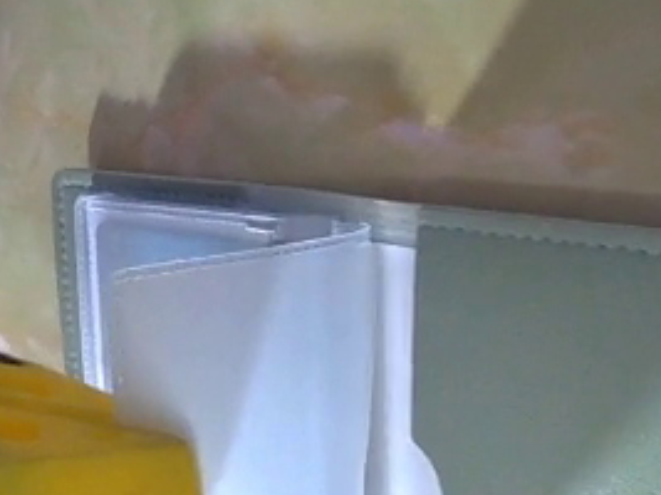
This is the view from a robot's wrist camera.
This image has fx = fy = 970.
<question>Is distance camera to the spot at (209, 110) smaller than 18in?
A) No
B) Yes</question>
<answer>B</answer>
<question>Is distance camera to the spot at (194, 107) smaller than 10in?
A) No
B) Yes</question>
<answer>B</answer>
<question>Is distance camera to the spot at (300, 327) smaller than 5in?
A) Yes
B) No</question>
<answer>B</answer>
